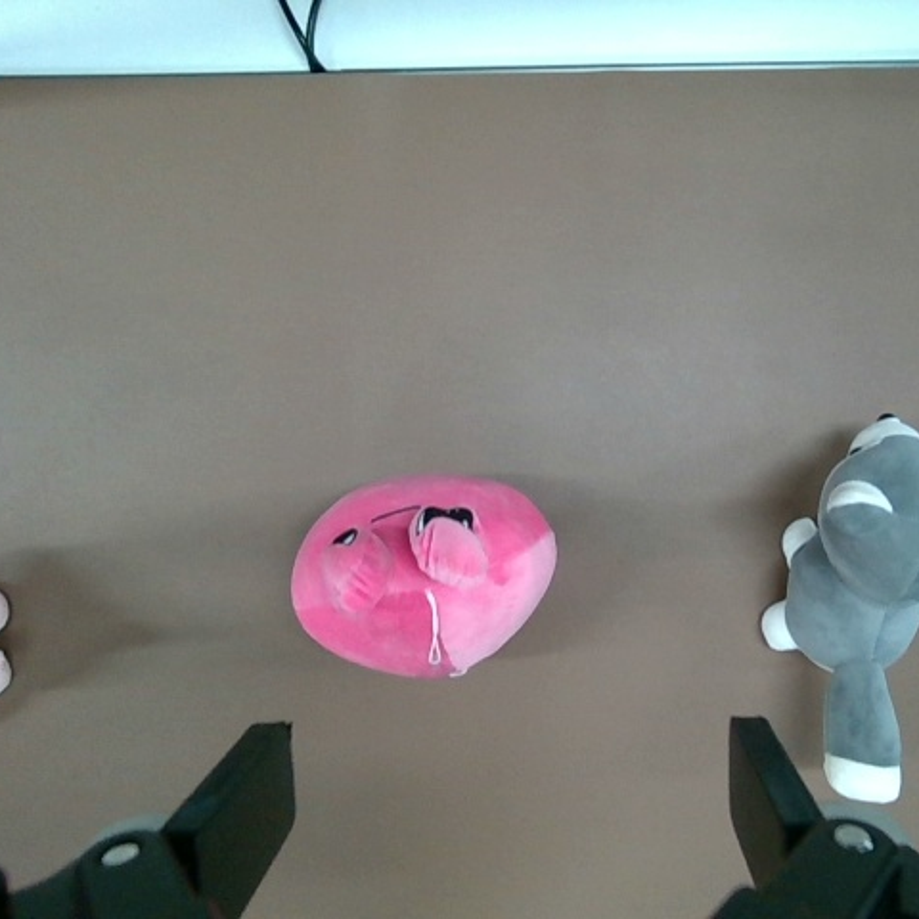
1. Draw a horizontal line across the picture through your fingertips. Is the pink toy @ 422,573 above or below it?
above
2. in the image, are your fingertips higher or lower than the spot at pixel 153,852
higher
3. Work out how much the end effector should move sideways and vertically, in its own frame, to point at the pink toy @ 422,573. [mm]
71 left and 43 down
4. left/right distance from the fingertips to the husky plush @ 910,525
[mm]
241 right
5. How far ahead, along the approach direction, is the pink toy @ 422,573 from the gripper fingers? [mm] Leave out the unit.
291
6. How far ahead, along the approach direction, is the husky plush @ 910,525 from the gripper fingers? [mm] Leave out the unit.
313
